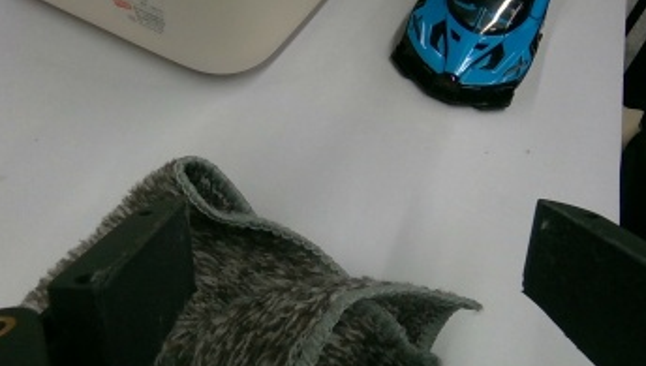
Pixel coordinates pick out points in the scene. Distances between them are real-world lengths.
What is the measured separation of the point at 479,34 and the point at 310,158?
109 millimetres

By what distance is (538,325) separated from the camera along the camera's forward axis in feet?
0.521

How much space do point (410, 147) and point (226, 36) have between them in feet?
0.318

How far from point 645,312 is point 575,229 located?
0.75 inches

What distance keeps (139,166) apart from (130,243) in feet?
0.389

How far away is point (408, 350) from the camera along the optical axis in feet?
0.374

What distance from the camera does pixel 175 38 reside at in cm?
17.8

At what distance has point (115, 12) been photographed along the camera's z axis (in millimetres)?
180

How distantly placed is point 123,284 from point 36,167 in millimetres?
142

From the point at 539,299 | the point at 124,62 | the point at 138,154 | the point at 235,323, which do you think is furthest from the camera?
the point at 124,62

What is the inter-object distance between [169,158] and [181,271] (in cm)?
10.7

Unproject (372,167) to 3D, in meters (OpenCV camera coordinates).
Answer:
(0.023, -0.007, 0.188)

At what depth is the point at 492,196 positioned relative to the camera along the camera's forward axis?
18.7 cm

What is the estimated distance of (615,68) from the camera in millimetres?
240

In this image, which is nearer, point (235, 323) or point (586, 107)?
point (235, 323)

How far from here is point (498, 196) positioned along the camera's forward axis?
187mm

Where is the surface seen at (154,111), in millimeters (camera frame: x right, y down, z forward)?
(-79, -34, 192)

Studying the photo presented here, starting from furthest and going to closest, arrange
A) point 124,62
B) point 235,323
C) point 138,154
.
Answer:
point 124,62
point 138,154
point 235,323

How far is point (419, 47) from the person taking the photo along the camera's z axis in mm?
207

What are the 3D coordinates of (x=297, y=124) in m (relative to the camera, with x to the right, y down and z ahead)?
(-0.012, -0.028, 0.196)

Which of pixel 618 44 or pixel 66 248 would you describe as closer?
pixel 66 248

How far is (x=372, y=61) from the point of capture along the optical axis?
0.223 metres

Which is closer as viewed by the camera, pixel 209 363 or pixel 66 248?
pixel 209 363
